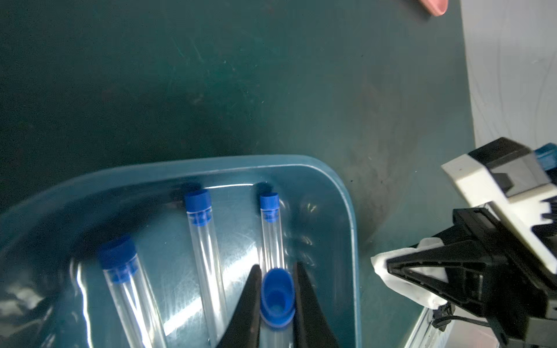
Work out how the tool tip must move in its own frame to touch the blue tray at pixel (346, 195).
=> 0.045 m right, 0.017 m up, 0.042 m forward
